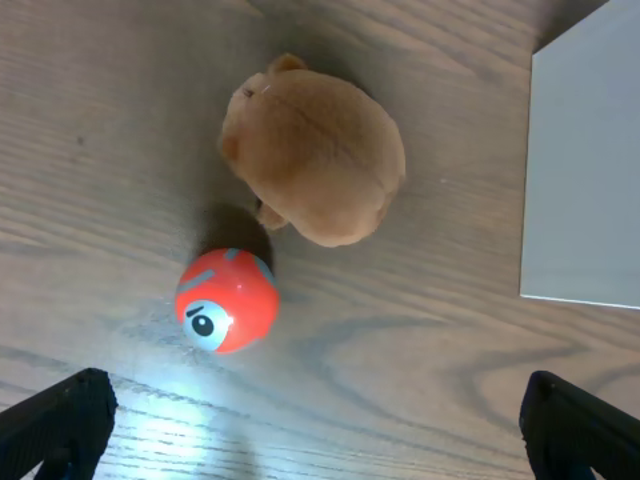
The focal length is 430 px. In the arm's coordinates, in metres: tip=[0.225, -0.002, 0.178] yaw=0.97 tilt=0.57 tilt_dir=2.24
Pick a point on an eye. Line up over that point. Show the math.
Eye: at (208, 320)
Where the gripper would land: (259, 324)
Error right in the image: about -0.026 m
Error up in the image: about 0.003 m
Image right, in the arm's axes = (cos(yaw), sin(yaw)) = (cos(0.97), sin(0.97)) = (0.565, 0.825)
Image up, in the arm's axes = (-sin(yaw), cos(yaw)) = (-0.825, 0.565)
Move = error right * image right + error up * image up = -0.026 * (0.565, 0.825) + 0.003 * (-0.825, 0.565) = (-0.017, -0.020) m
Goal = tip + move = (0.225, -0.002) + (-0.017, -0.020) = (0.208, -0.022) m
Length of the move = sqrt((-0.017)^2 + (-0.020)^2) = 0.026 m
Lined up already (within 0.02 m)? 0.026 >= 0.02, so no
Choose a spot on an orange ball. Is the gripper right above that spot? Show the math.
Orange ball: at (226, 299)
Where the gripper would land: (259, 324)
Error right in the image: about -0.018 m
Error up in the image: about 0.013 m
Image right, in the arm's axes = (cos(yaw), sin(yaw)) = (cos(0.97), sin(0.97)) = (0.565, 0.825)
Image up, in the arm's axes = (-sin(yaw), cos(yaw)) = (-0.825, 0.565)
Move = error right * image right + error up * image up = -0.018 * (0.565, 0.825) + 0.013 * (-0.825, 0.565) = (-0.021, -0.008) m
Goal = tip + move = (0.225, -0.002) + (-0.021, -0.008) = (0.204, -0.010) m
Length of the move = sqrt((-0.021)^2 + (-0.008)^2) = 0.022 m
Lined up (within 0.02 m)? 0.022 >= 0.02, so no
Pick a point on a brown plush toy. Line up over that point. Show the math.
Brown plush toy: at (312, 144)
Where the gripper would land: (259, 324)
Error right in the image: about 0.024 m
Error up in the image: about 0.091 m
Image right, in the arm's axes = (cos(yaw), sin(yaw)) = (cos(0.97), sin(0.97)) = (0.565, 0.825)
Image up, in the arm's axes = (-sin(yaw), cos(yaw)) = (-0.825, 0.565)
Move = error right * image right + error up * image up = 0.024 * (0.565, 0.825) + 0.091 * (-0.825, 0.565) = (-0.062, 0.071) m
Goal = tip + move = (0.225, -0.002) + (-0.062, 0.071) = (0.163, 0.069) m
Length of the move = sqrt((-0.062)^2 + 0.071^2) = 0.094 m
Lined up already (within 0.02 m)? 0.094 >= 0.02, so no
